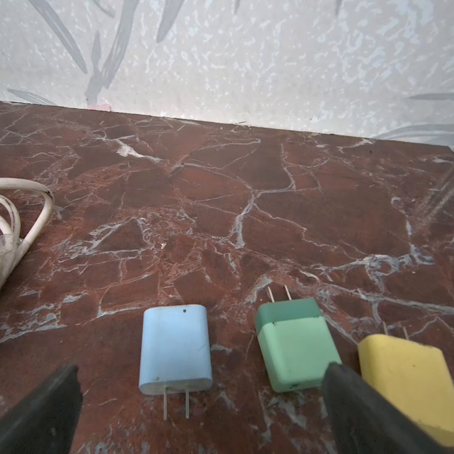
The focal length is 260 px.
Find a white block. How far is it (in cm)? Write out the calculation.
Location: (176, 367)
Edge pixels: (141, 352), (209, 347)
Size in the image = √((209 - 141)² + (352 - 347)²) = 68 px
Physical size ≈ 4.0 cm
Depth = focal length · physical size / size in the image = 260 · 4.0 / 68 = 15.3 cm
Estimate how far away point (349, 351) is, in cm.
17.8
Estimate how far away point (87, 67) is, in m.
0.419
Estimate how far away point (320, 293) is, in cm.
20.7
